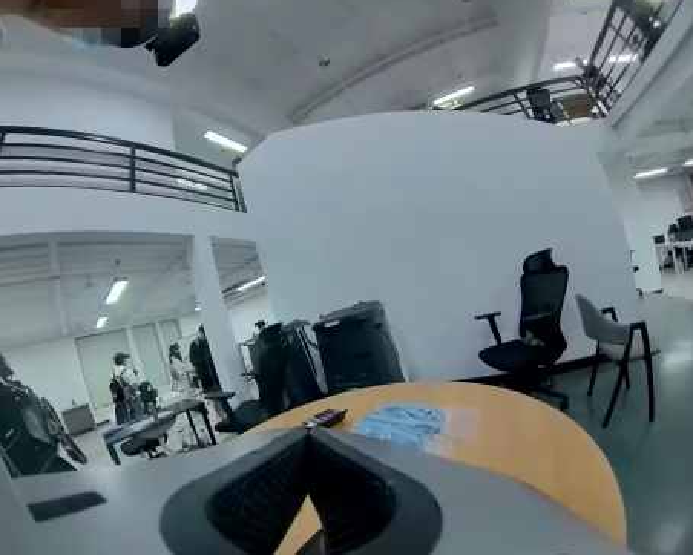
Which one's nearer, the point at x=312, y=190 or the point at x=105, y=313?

the point at x=312, y=190

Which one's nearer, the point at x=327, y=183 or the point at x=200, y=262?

the point at x=200, y=262

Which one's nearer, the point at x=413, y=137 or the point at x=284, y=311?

the point at x=413, y=137

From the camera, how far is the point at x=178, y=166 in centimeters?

240 cm

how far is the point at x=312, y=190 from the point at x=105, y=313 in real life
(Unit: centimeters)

499 cm

